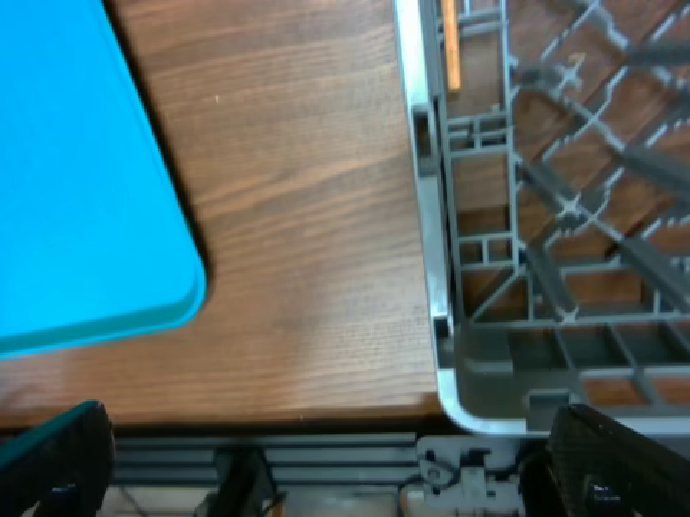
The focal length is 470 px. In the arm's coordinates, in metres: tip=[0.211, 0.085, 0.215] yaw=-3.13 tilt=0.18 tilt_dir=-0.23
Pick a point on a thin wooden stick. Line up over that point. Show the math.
Thin wooden stick: at (449, 48)
Where the gripper would land: (394, 181)
Gap right in the picture ~ 0.026 m
Gap up in the picture ~ 0.079 m
Picture right, in the arm's axes = (cos(yaw), sin(yaw)) = (cos(-3.13), sin(-3.13)) = (-1.000, -0.012)
Picture up, in the arm's axes = (-sin(yaw), cos(yaw)) = (0.012, -1.000)
Move = gap right * picture right + gap up * picture up = 0.026 * (-1.000, -0.012) + 0.079 * (0.012, -1.000) = (-0.025, -0.079) m
Goal = tip + move = (0.211, 0.085) + (-0.025, -0.079) = (0.186, 0.006) m
Distance to move = sqrt((-0.025)**2 + (-0.079)**2) = 0.083 m
Lined up already (within 0.02 m)? 0.083 >= 0.02, so no
